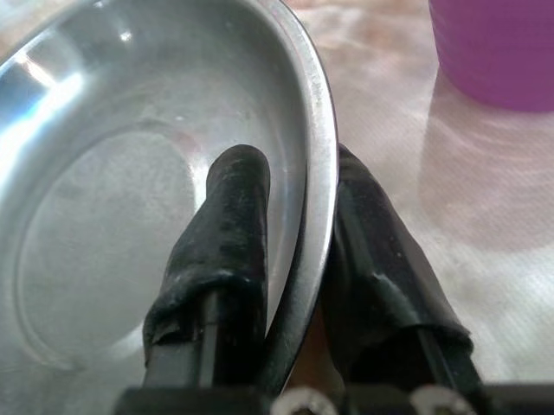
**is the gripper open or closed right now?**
It's closed on the rim of the metal dish, with one finger on each side.

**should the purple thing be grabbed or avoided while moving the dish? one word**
Avoided

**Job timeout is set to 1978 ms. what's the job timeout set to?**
1978 ms

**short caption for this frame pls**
Gripper pinching a metal dish's rim

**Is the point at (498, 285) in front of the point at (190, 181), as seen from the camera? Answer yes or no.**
Yes.

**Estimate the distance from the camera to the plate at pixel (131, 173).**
Approximately 0.14 meters.

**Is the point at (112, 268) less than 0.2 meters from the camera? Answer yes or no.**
Yes.

